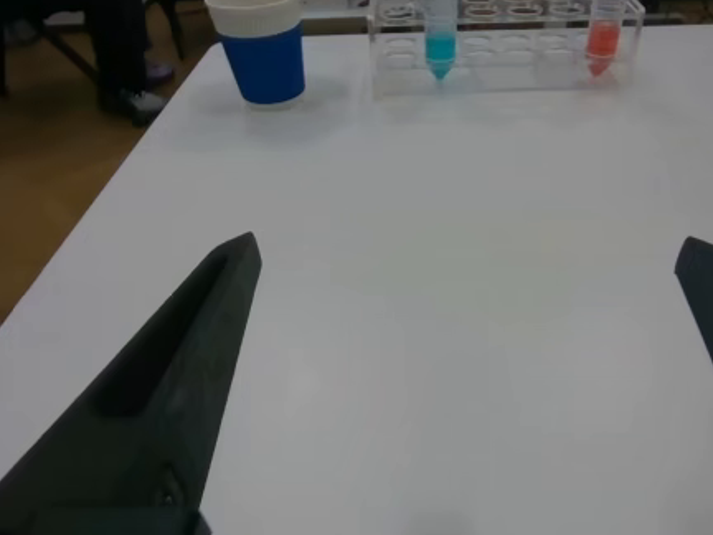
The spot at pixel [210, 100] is 0 millimetres above the tabletop.
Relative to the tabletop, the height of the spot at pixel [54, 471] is 154 millimetres.
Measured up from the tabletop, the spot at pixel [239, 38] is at 68 millimetres.
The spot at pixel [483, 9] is 60 millimetres above the tabletop.
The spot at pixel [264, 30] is 73 millimetres above the tabletop.
